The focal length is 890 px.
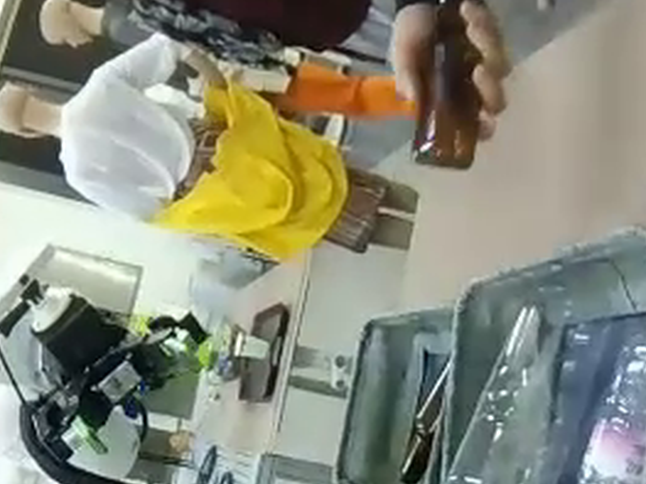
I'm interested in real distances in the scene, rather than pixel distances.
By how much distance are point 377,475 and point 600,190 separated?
0.461 meters

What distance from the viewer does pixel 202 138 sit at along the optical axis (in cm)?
266.9

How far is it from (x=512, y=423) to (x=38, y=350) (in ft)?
1.397

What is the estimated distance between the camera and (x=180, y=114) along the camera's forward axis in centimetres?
265.8

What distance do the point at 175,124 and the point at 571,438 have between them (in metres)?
2.093

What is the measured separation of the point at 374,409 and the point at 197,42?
59.12 inches

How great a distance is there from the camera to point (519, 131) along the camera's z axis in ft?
3.347

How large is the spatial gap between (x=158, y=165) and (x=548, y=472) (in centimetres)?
206.2

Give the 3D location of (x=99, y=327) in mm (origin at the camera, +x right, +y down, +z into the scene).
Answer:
(-183, 69, 707)

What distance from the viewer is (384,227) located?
2.659 m

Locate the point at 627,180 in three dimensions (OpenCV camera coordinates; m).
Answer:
(0.275, -0.060, 0.770)

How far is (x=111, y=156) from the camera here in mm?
2610

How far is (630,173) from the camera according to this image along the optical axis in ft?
2.521

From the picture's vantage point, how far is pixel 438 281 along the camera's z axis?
45.18 inches

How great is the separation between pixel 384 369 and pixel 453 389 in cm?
32.2

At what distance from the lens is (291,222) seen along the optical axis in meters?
2.666

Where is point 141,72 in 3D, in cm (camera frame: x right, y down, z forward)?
(-55.6, -53.4, 268.4)

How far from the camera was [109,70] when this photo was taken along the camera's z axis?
2701 mm
